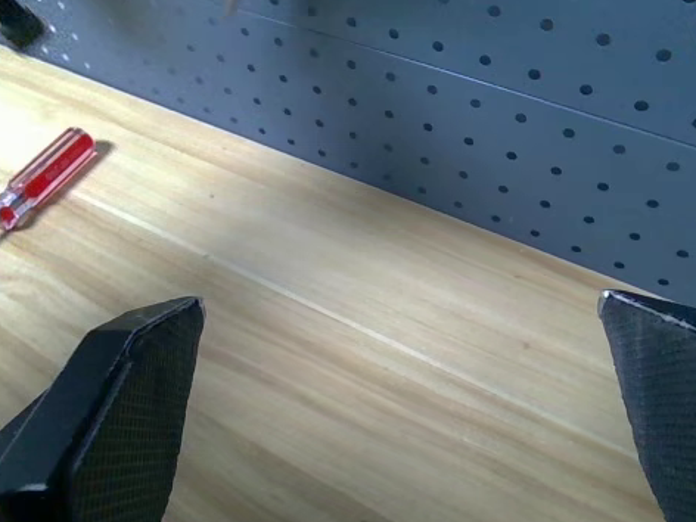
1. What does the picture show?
A gripper's two dark jaws are open over a wooden surface, with a red and clear handled tool at the left and a perforated grey panel behind.
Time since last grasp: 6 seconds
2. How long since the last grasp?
6 seconds
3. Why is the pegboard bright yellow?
It isn't yellow; it's bluish grey.
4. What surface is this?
It is a light wooden tabletop with visible grain.
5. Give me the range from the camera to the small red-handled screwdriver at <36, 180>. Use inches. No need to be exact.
14 inches
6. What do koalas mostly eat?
Koalas mostly eat eucalyptus leaves.
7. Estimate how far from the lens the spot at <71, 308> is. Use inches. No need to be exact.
13 inches
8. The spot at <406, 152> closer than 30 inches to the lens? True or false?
true
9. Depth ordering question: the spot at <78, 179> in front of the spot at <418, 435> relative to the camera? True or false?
false
